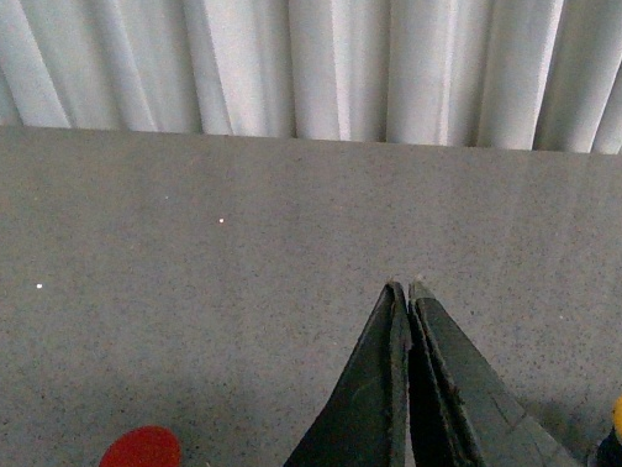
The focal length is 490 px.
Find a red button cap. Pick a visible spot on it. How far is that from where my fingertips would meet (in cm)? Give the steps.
Where the fingertips would meet: pixel (401, 297), depth ≈ 10.2 cm
Red button cap: pixel (141, 457), depth ≈ 23.8 cm
Forward = object depth - fingertip depth = 23.8 - 10.2 = 13.6 cm
Right of the fingertips ≈ -11.5 cm
Down from the fingertips ≈ 10.7 cm
Distance = sqrt(forward^2 + right^2 + down^2) = sqrt(13.6^2 + (-11.5)^2 + 10.7^2) = 20.8 cm
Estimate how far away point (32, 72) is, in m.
0.681
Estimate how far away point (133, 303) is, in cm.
43.7
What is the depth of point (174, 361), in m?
0.382
